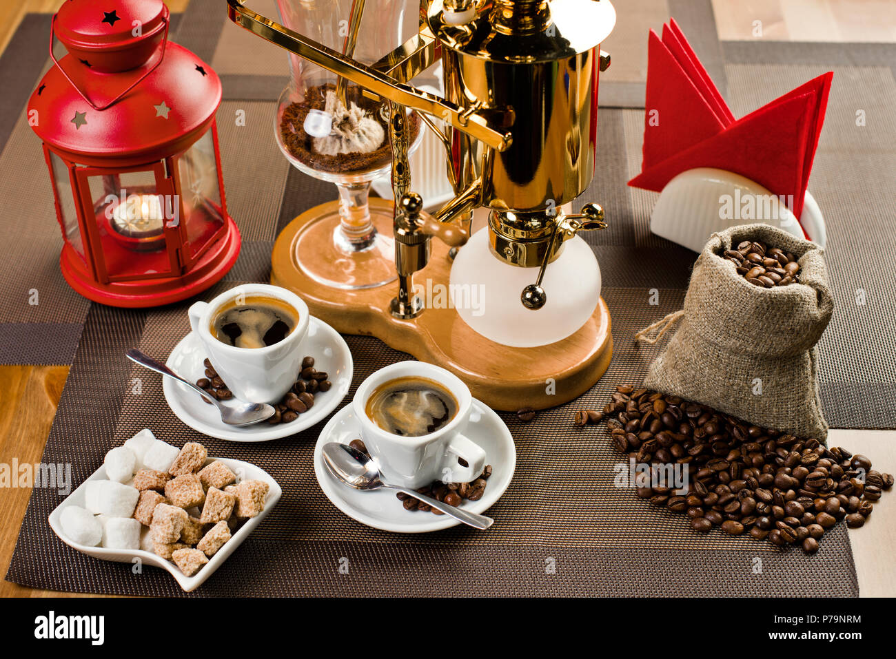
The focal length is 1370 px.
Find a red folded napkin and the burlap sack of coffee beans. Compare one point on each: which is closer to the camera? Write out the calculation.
Red folded napkin: pixel (717, 131), depth: about 95.0 cm
Burlap sack of coffee beans: pixel (750, 337), depth: about 81.3 cm
Depths: 81.3 < 95.0
Closer to the camera: burlap sack of coffee beans
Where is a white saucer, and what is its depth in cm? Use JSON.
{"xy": [387, 500], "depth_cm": 80.9}
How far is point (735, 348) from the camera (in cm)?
82.4
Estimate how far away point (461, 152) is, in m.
0.809
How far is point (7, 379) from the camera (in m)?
0.903
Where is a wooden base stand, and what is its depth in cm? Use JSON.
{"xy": [451, 333], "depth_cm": 90.1}
